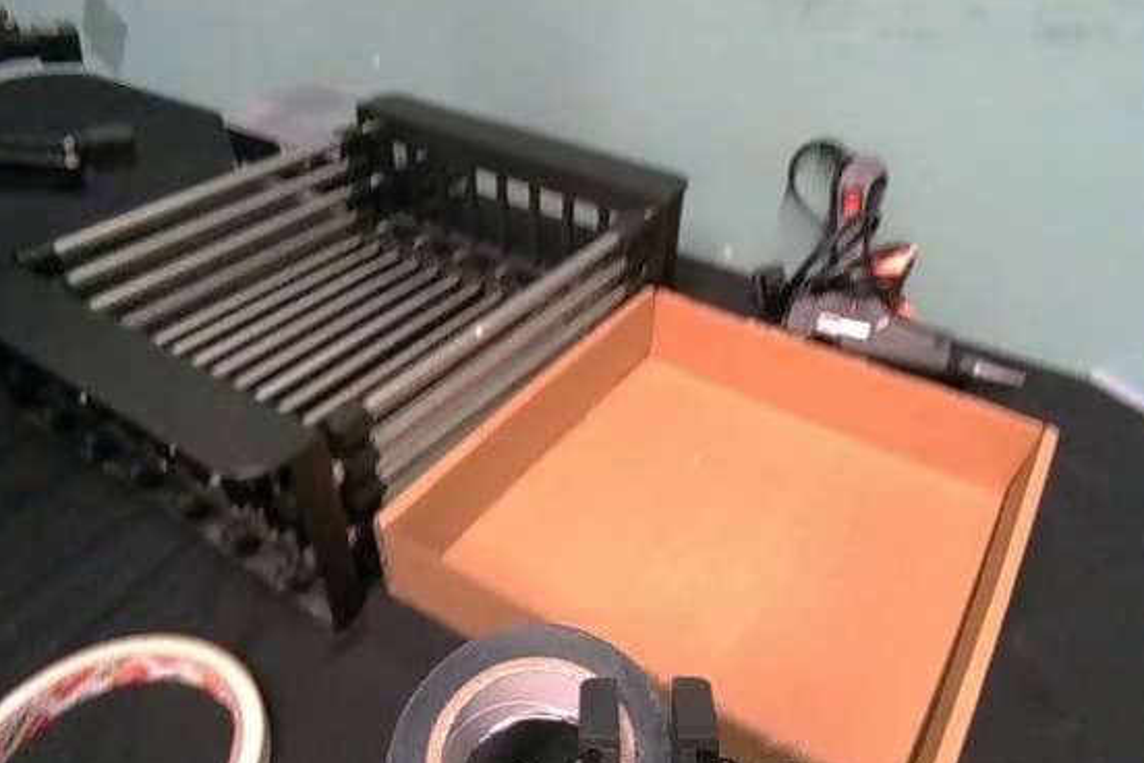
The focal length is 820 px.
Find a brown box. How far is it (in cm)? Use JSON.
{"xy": [788, 523], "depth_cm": 34.8}
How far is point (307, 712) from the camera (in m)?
0.274
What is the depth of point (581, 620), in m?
0.306
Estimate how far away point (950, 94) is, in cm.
39.7
